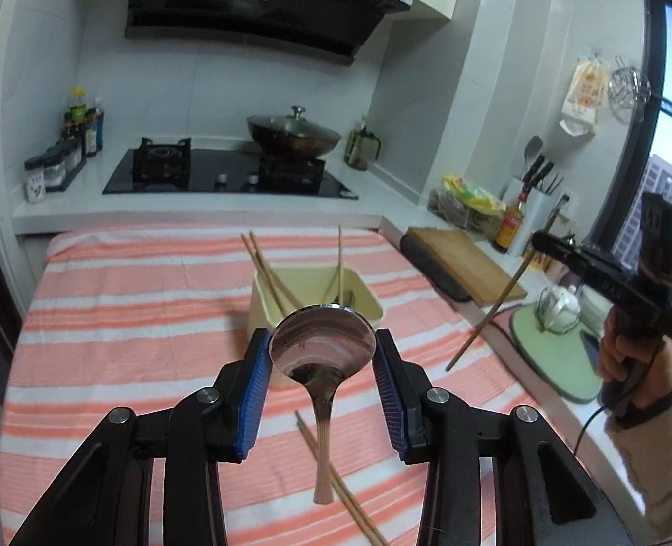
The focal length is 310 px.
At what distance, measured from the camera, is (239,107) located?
103.2 cm

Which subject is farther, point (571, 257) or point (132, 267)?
point (132, 267)

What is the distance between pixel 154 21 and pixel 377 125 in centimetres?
100.4

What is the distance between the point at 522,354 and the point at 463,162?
0.792 m

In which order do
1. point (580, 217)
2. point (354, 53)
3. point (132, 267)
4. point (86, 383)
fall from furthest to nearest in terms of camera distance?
point (354, 53)
point (580, 217)
point (132, 267)
point (86, 383)

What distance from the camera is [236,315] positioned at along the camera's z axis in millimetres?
491

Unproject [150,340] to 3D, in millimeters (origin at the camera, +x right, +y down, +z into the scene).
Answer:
(-277, 105, 393)

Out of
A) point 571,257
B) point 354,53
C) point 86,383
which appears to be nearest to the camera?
point 571,257

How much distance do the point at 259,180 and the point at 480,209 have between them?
70.7 centimetres

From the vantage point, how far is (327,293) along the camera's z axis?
0.495 metres

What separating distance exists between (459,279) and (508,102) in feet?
2.392

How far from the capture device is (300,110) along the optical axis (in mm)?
899

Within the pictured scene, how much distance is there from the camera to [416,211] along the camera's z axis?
1010 mm

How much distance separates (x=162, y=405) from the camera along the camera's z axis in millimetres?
321

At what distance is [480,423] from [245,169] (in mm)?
985

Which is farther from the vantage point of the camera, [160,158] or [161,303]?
[160,158]

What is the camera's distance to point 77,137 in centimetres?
61.8

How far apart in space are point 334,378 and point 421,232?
2.496ft

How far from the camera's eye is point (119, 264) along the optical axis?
489 mm

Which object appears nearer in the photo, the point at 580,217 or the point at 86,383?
the point at 86,383

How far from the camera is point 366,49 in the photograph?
1.074 m

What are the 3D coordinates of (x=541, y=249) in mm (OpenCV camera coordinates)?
(190, -19, 236)

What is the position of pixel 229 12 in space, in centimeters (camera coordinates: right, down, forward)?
(-33.2, -83.6, 66.9)
